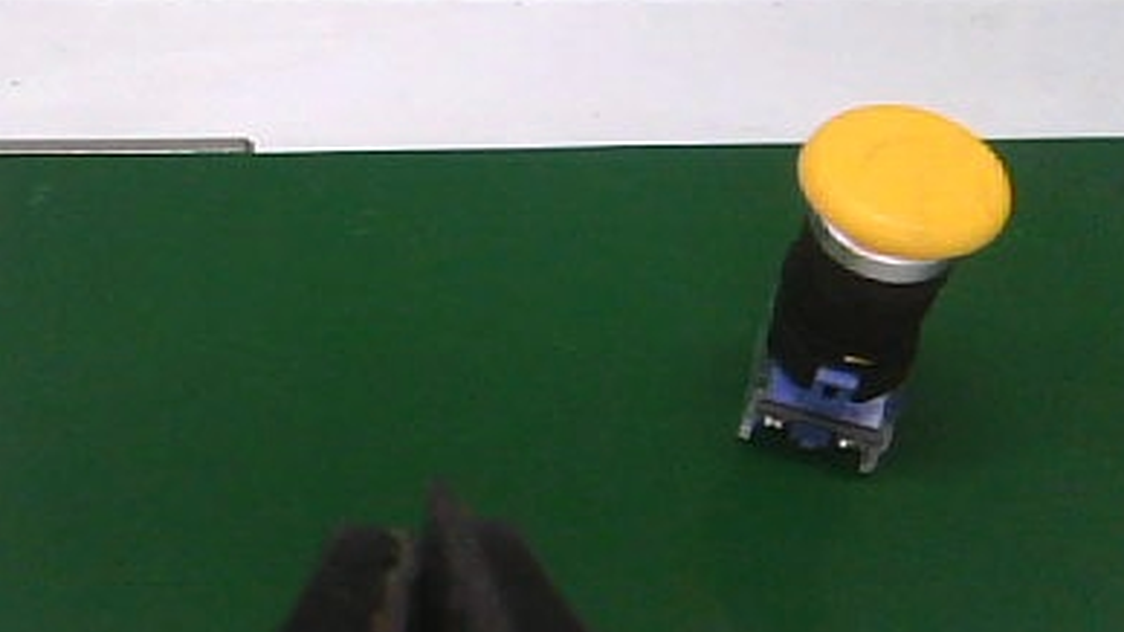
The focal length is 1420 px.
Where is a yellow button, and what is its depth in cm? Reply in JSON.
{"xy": [908, 181], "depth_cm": 27.1}
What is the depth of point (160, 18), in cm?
50.7
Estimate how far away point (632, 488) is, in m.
0.31
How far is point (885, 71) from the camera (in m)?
0.51
